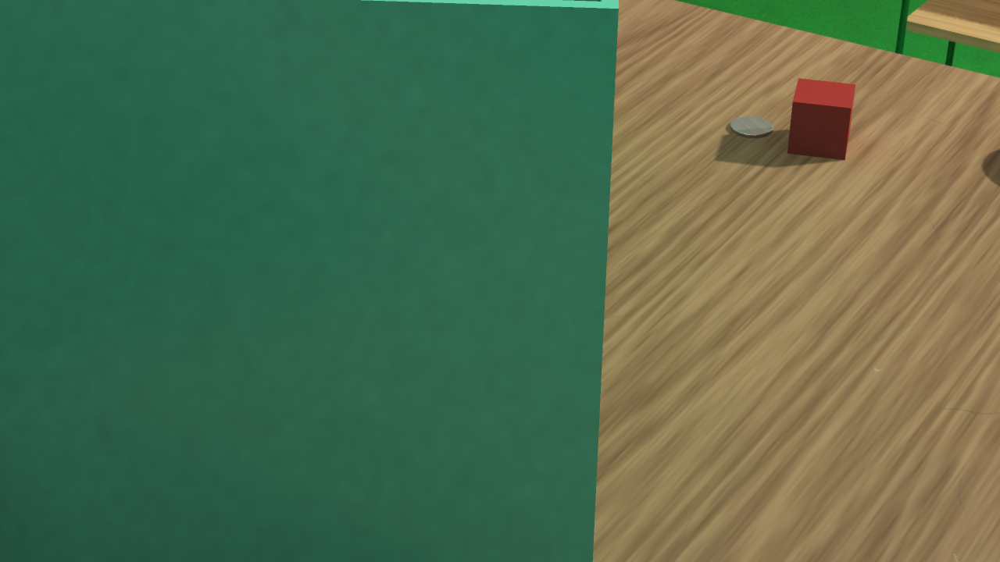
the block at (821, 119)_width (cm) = 2.9
